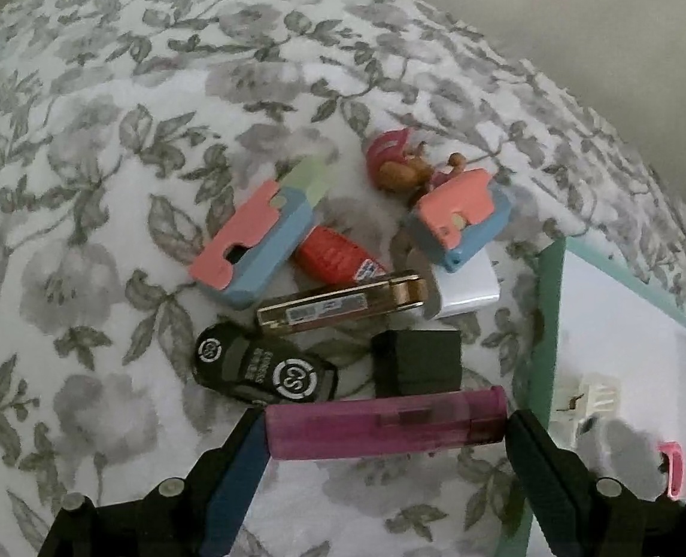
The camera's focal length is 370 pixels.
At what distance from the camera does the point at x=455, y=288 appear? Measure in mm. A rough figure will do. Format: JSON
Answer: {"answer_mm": 192}
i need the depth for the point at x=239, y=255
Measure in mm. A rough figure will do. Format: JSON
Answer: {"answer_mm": 178}
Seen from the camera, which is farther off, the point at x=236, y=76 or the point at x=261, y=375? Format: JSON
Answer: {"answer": "point at x=236, y=76"}
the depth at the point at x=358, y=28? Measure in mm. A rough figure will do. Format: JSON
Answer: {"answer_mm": 307}
